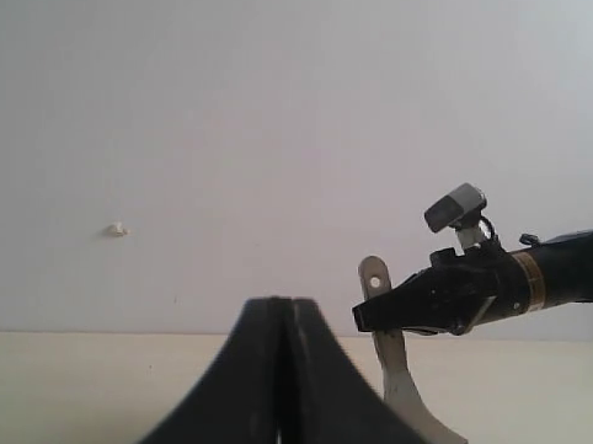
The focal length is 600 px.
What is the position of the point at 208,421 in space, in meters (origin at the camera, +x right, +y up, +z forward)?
(-0.011, -0.024, 0.076)

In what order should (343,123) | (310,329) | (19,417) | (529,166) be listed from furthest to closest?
(529,166), (343,123), (19,417), (310,329)

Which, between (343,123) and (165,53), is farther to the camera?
(343,123)

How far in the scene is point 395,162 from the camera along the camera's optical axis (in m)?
0.71

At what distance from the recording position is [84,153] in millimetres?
627

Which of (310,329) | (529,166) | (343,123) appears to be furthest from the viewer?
(529,166)

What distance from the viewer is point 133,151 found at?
0.64 m

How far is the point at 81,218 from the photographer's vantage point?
2.134ft

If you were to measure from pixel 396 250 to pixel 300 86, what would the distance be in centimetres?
24.0

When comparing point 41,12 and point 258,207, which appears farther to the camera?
point 258,207

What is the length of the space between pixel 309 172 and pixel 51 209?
0.932 feet

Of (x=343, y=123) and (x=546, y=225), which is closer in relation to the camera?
(x=343, y=123)

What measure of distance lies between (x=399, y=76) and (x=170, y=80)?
0.834 feet

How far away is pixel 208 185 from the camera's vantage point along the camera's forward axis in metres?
0.67

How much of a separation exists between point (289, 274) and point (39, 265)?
0.28 m

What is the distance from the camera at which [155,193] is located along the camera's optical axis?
2.165 feet

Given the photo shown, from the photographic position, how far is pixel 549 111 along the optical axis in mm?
736

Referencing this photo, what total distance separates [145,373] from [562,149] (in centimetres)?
55.8

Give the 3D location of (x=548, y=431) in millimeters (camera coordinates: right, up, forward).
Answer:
(249, -206, 631)

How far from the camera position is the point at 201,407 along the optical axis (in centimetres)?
7.9

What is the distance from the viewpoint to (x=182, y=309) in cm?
71.6

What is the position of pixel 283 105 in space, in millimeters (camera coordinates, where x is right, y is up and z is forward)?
(-14, 128, 657)

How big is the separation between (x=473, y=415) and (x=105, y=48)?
1.709 ft
